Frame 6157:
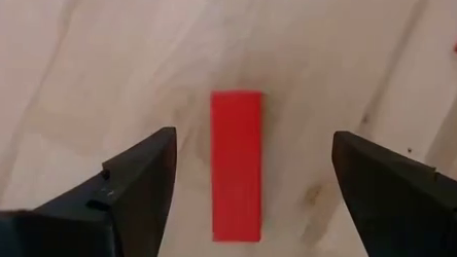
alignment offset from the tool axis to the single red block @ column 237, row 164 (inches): left 0, down 2
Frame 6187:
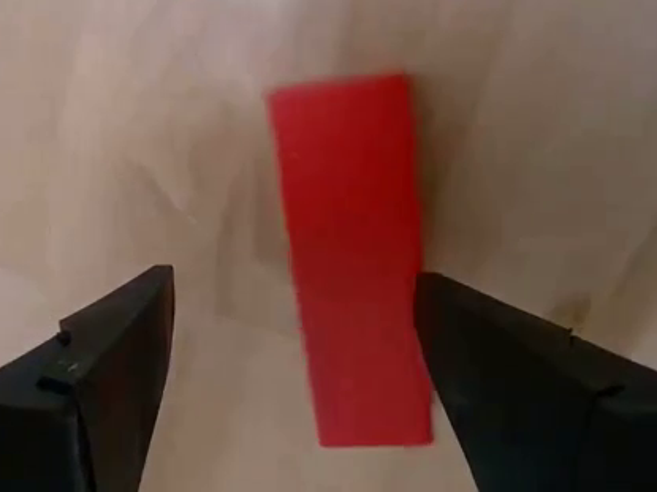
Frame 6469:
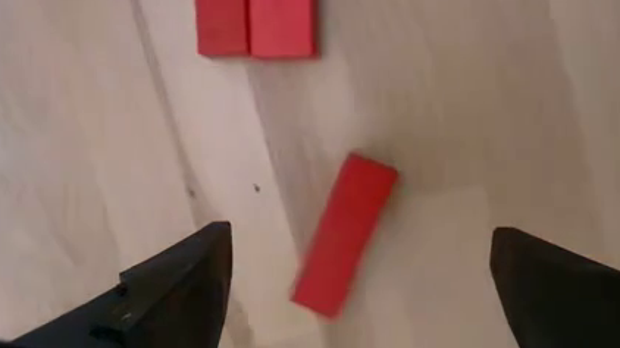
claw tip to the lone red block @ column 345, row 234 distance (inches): 4
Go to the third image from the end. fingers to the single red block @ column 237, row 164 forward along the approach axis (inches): 3
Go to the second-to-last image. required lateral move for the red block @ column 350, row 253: right
